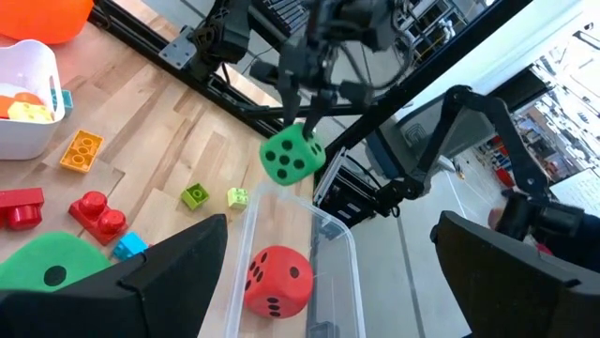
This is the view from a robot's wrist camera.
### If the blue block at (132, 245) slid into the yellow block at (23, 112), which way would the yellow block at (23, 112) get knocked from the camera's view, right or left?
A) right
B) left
B)

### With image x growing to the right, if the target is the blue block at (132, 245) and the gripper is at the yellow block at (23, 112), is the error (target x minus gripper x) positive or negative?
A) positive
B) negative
A)

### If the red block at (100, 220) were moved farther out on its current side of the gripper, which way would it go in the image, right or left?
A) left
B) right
A)

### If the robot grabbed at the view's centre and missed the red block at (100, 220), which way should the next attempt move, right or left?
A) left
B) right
A)

